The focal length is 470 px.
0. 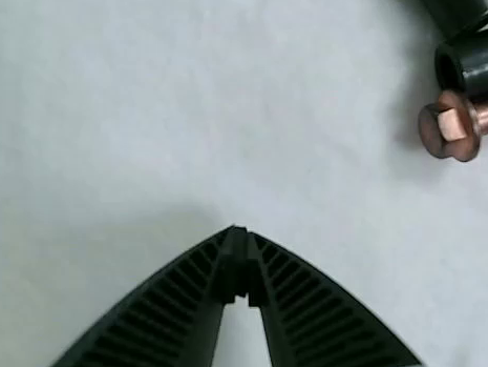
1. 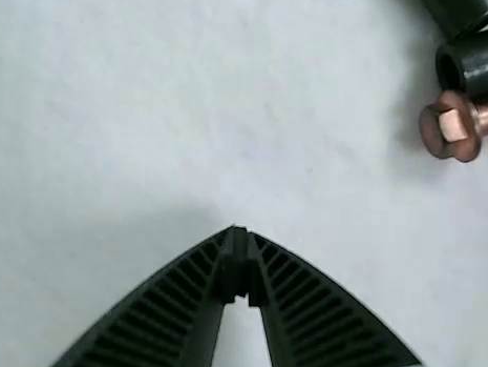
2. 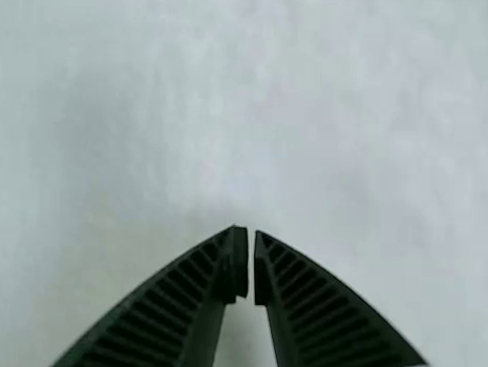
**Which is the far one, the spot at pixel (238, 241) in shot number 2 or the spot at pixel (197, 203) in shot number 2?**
The spot at pixel (197, 203) in shot number 2

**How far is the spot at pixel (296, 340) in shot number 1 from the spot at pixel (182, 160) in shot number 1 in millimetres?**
Approximately 72 mm

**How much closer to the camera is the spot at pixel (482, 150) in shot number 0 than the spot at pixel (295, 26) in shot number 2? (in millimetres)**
26 mm

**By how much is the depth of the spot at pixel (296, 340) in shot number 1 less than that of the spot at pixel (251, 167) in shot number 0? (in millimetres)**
54 mm

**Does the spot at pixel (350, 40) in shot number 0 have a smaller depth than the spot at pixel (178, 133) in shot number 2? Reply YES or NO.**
YES

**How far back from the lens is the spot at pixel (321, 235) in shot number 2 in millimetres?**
Approximately 144 mm

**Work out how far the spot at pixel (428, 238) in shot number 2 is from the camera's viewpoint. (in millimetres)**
Approximately 134 mm

